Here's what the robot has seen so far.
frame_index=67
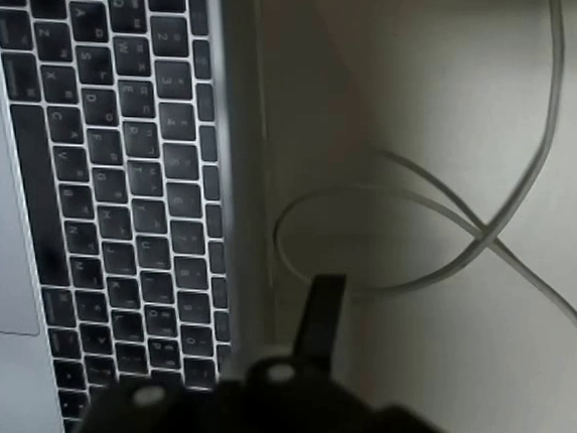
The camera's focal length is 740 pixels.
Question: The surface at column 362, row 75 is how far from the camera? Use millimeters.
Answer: ~326 mm.

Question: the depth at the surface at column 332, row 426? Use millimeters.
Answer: ~98 mm.

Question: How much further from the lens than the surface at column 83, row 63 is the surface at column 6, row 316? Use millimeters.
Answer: ~65 mm.

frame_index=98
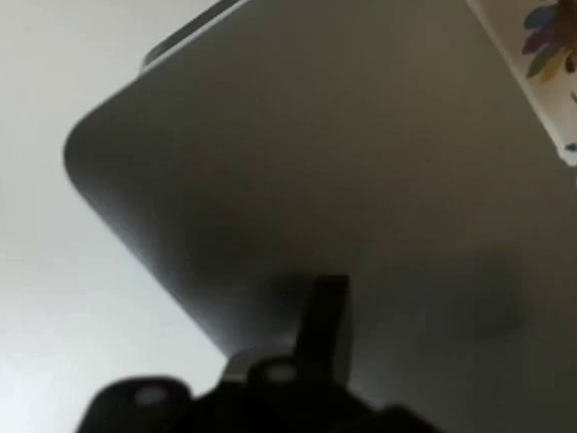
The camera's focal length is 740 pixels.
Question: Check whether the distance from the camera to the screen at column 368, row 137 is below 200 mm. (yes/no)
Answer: Yes.

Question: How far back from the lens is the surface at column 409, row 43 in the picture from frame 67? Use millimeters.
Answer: ~315 mm.

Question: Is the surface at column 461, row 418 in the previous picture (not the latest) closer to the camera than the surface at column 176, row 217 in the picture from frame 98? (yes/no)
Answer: No.

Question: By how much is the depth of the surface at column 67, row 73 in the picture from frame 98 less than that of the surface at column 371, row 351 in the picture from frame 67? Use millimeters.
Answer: 87 mm.

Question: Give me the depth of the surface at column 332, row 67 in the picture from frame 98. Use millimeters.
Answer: ~152 mm.

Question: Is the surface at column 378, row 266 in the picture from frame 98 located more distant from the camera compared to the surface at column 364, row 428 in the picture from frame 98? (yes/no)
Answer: Yes.

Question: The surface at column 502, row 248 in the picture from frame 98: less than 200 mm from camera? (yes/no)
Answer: Yes.

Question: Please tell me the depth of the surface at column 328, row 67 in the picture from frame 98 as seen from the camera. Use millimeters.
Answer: ~152 mm.

